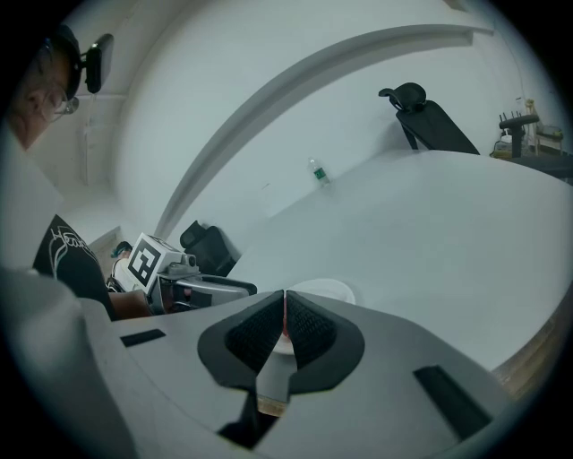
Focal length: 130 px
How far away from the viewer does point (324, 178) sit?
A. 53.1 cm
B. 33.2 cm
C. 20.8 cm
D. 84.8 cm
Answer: D
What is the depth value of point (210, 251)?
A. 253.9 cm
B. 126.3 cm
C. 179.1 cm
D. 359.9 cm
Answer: B
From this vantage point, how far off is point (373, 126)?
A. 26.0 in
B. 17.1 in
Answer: A
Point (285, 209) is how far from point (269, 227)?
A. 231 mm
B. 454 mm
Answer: A
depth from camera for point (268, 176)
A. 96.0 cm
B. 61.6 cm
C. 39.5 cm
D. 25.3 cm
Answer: A
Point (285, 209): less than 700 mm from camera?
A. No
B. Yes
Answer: A
